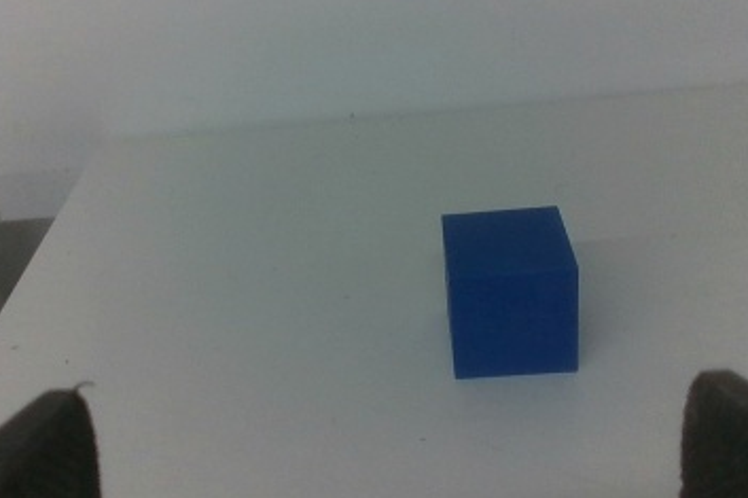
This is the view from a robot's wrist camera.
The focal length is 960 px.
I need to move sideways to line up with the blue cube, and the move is 6 cm right.
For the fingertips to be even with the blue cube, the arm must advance 25 cm.
